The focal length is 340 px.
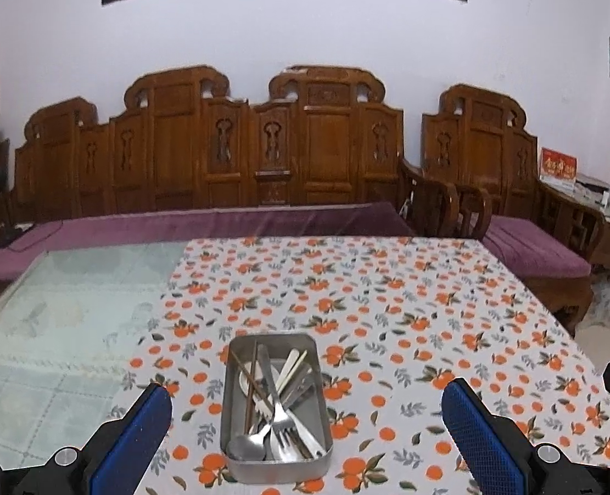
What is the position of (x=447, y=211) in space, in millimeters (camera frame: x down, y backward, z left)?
(-124, -999, -446)

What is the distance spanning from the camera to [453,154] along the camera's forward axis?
1.513 m

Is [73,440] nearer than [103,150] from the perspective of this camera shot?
Yes

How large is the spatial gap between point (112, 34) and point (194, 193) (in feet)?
3.308

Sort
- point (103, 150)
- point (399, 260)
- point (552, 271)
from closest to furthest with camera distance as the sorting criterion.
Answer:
point (399, 260) → point (552, 271) → point (103, 150)

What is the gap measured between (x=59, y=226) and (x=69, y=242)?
1.031 ft

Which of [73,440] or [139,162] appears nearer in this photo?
[73,440]

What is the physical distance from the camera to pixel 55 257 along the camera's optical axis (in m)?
0.820

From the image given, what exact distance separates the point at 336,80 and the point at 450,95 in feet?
1.843

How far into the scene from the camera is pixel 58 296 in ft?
2.109

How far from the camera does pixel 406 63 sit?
1405 mm

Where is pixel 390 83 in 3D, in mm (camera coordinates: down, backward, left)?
(-793, -1446, -398)

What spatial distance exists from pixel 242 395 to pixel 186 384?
0.294 feet

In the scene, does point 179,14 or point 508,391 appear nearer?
point 508,391

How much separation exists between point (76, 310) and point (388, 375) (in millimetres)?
639

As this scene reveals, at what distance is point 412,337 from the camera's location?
549mm

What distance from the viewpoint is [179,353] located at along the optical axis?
50.1 cm

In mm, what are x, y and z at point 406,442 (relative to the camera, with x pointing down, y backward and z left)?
(242, -359, -129)

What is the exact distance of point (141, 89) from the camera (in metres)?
1.371

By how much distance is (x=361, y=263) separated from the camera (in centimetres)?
79.2

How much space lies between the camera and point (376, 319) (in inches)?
23.52

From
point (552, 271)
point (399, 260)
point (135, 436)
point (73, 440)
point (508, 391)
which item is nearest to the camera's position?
point (135, 436)

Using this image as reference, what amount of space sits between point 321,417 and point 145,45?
173.3cm
